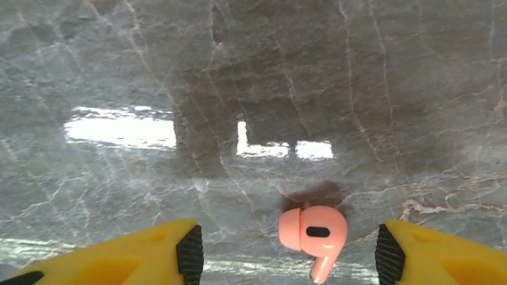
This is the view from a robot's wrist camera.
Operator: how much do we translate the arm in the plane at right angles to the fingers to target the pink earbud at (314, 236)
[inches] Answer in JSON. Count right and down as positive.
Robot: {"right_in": 0.3, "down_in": 0.4}
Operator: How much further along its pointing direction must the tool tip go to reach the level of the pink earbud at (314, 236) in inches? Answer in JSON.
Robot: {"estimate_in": 0.4}
